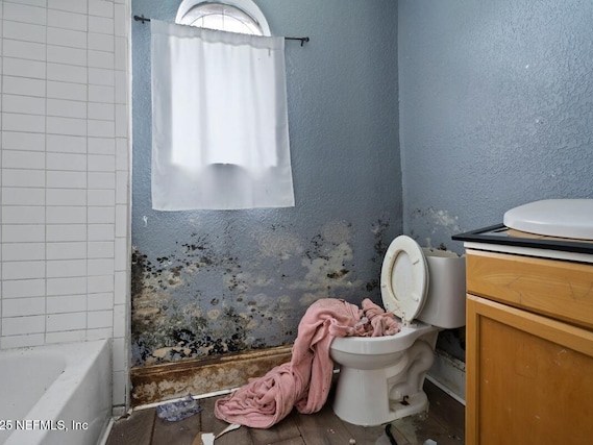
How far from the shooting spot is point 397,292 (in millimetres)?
1535

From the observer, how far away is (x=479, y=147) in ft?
4.61

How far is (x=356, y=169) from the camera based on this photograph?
1.87m

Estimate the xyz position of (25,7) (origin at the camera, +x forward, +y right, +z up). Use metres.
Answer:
(1.35, -1.12, 0.89)

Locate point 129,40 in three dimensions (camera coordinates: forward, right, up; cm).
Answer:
(153, -79, 86)

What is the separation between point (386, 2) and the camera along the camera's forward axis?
1.93m

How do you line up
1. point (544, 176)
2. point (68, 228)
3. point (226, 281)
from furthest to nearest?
point (226, 281), point (68, 228), point (544, 176)

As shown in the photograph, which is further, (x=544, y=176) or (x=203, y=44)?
(x=203, y=44)

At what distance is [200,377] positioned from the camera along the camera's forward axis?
1.60 metres

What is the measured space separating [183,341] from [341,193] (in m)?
1.15

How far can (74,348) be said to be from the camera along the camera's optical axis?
1.33 meters

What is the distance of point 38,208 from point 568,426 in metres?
1.86

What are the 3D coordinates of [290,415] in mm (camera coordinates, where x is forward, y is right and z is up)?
(1431, -27, -869)

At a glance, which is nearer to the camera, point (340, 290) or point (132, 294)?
point (132, 294)

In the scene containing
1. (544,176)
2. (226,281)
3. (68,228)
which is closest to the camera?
(544,176)

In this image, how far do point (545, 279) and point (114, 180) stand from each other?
160 centimetres

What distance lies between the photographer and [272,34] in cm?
173

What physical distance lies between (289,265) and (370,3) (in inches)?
64.4

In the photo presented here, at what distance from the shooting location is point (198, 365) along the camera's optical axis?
1.61 metres

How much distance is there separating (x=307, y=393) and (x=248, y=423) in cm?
29

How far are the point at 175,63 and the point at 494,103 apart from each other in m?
1.47

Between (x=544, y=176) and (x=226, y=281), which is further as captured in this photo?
(x=226, y=281)

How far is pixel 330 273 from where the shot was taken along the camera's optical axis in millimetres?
1821
